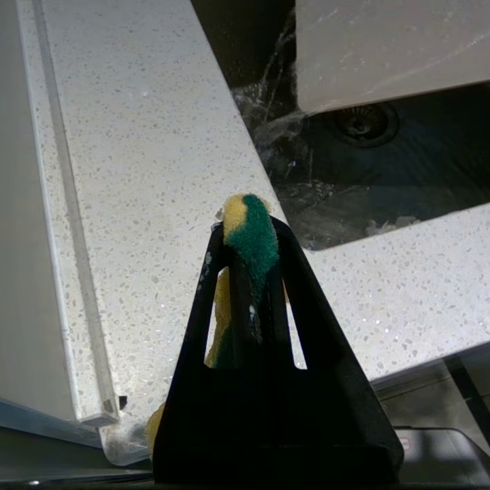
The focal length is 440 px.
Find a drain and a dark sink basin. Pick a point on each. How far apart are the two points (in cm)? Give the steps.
Drain: at (367, 123), depth ~ 69.8 cm
Dark sink basin: at (410, 158), depth ~ 66.4 cm
Difference in the image plane ~ 8.2 cm
Depth difference = 69.8 - 66.4 = 3.4 cm
Total distance = sqrt(difference in the image plane**2 + depth difference**2) = sqrt(8.2**2 + 3.4**2) = 8.9 cm
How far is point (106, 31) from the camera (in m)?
0.458
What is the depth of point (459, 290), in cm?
31.8
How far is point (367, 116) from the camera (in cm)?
70.7
